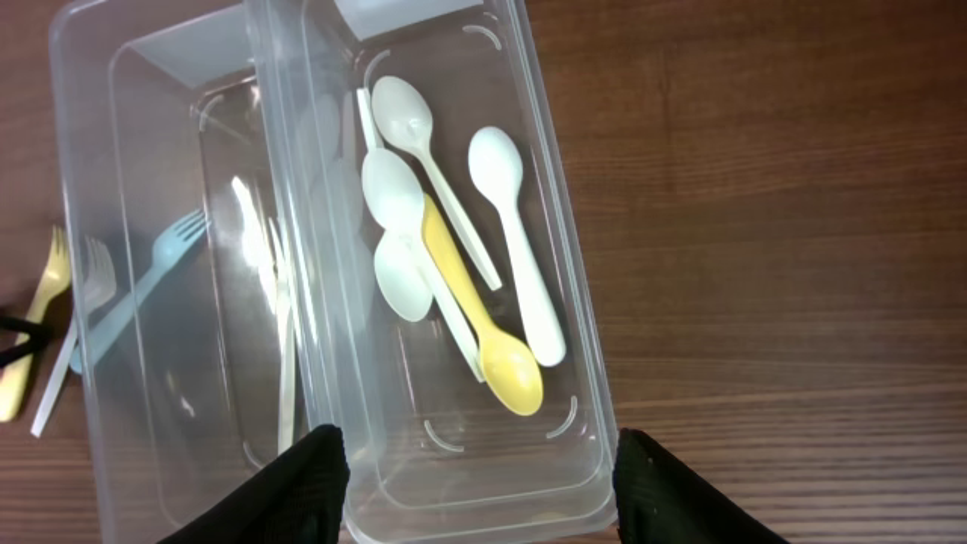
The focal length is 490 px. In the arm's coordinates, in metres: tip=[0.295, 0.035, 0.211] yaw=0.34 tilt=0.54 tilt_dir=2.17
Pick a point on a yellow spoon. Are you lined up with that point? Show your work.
Yellow spoon: pixel (508, 364)
Going straight down, the gripper lands at: (531, 357)
Offset right in the picture: about -0.013 m
Offset up in the picture: about -0.005 m
Picture right, in the arm's axes = (cos(yaw), sin(yaw)) = (cos(0.34), sin(0.34)) = (0.943, 0.333)
Picture up, in the arm's axes = (-sin(yaw), cos(yaw)) = (-0.333, 0.943)
Move = offset right * picture right + offset up * picture up = -0.013 * (0.943, 0.333) + (-0.005) * (-0.333, 0.943) = (-0.011, -0.009) m
Goal = tip + move = (0.295, 0.035) + (-0.011, -0.009) = (0.284, 0.026) m
Length of the move = sqrt((-0.011)^2 + (-0.009)^2) = 0.014 m
Lined up (within 0.02 m)? 0.014 < 0.02, so yes
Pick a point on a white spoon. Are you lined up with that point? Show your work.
White spoon: pixel (494, 157)
Going straight down, the gripper lands at: (531, 357)
Offset right in the picture: about -0.022 m
Offset up in the picture: about 0.123 m
Picture right, in the arm's axes = (cos(yaw), sin(yaw)) = (cos(0.34), sin(0.34)) = (0.943, 0.333)
Picture up, in the arm's axes = (-sin(yaw), cos(yaw)) = (-0.333, 0.943)
Move = offset right * picture right + offset up * picture up = -0.022 * (0.943, 0.333) + 0.123 * (-0.333, 0.943) = (-0.062, 0.109) m
Goal = tip + move = (0.295, 0.035) + (-0.062, 0.109) = (0.233, 0.144) m
Length of the move = sqrt((-0.062)^2 + 0.109^2) = 0.125 m
Lined up (within 0.02 m)? 0.125 >= 0.02, so no
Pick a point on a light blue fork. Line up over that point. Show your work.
Light blue fork: pixel (176, 241)
Going straight down, the gripper lands at: (531, 357)
Offset right in the picture: about -0.267 m
Offset up in the picture: about 0.079 m
Picture right, in the arm's axes = (cos(yaw), sin(yaw)) = (cos(0.34), sin(0.34)) = (0.943, 0.333)
Picture up, in the arm's axes = (-sin(yaw), cos(yaw)) = (-0.333, 0.943)
Move = offset right * picture right + offset up * picture up = -0.267 * (0.943, 0.333) + 0.079 * (-0.333, 0.943) = (-0.278, -0.014) m
Goal = tip + move = (0.295, 0.035) + (-0.278, -0.014) = (0.017, 0.021) m
Length of the move = sqrt((-0.278)^2 + (-0.014)^2) = 0.278 m
Already lined up (within 0.02 m)? 0.278 >= 0.02, so no
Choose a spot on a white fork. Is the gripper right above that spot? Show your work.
White fork: pixel (98, 289)
Going straight down, the gripper lands at: (531, 357)
Offset right in the picture: about -0.334 m
Offset up in the picture: about 0.042 m
Picture right, in the arm's axes = (cos(yaw), sin(yaw)) = (cos(0.34), sin(0.34)) = (0.943, 0.333)
Picture up, in the arm's axes = (-sin(yaw), cos(yaw)) = (-0.333, 0.943)
Move = offset right * picture right + offset up * picture up = -0.334 * (0.943, 0.333) + 0.042 * (-0.333, 0.943) = (-0.329, -0.072) m
Goal = tip + move = (0.295, 0.035) + (-0.329, -0.072) = (-0.034, -0.037) m
Length of the move = sqrt((-0.329)^2 + (-0.072)^2) = 0.337 m
Lined up (within 0.02 m)? 0.337 >= 0.02, so no
